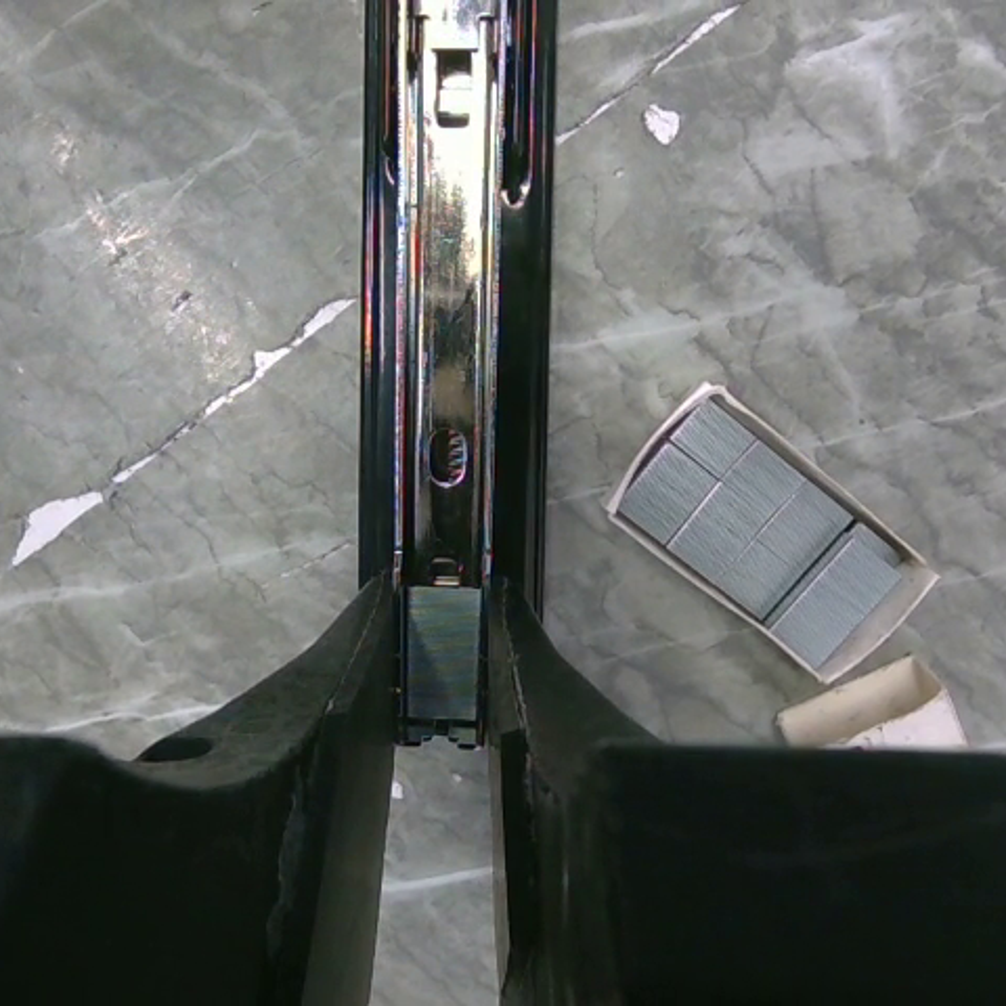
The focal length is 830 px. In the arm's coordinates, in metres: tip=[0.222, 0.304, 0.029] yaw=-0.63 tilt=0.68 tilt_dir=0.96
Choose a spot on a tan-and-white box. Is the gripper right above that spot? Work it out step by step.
Tan-and-white box: pixel (914, 575)
Spot straight below the gripper: (442, 601)
Gap right in the image ≈ 0.088 m
Gap up in the image ≈ 0.003 m
Image right, in the arm's axes = (cos(yaw), sin(yaw)) = (cos(-0.63), sin(-0.63)) = (0.808, -0.589)
Image up, in the arm's axes = (-sin(yaw), cos(yaw)) = (0.589, 0.808)
Move = gap right * image right + gap up * image up = 0.088 * (0.808, -0.589) + 0.003 * (0.589, 0.808) = (0.073, -0.049) m
New position = tip + move = (0.222, 0.304) + (0.073, -0.049) = (0.295, 0.255) m
Length of the move = sqrt(0.073^2 + (-0.049)^2) = 0.088 m
Lined up (within 0.02 m)? 0.088 >= 0.02, so no
